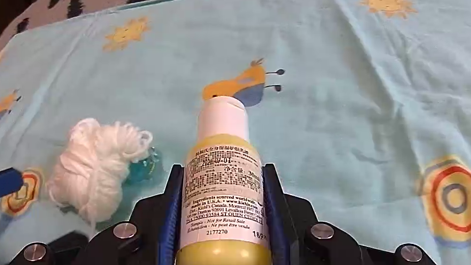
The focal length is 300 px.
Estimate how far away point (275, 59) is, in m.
0.234
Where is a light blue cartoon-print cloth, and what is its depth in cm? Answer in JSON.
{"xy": [440, 113], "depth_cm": 15.3}
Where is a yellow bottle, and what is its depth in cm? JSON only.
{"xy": [224, 246], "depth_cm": 7.8}
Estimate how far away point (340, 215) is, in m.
0.134
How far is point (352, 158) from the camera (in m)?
0.155
